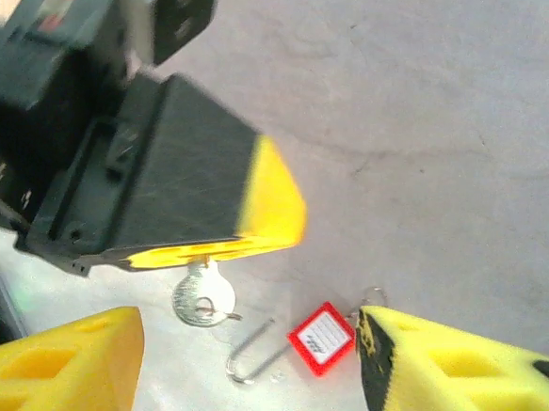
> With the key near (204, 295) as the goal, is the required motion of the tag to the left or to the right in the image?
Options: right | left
left
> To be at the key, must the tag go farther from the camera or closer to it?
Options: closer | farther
closer
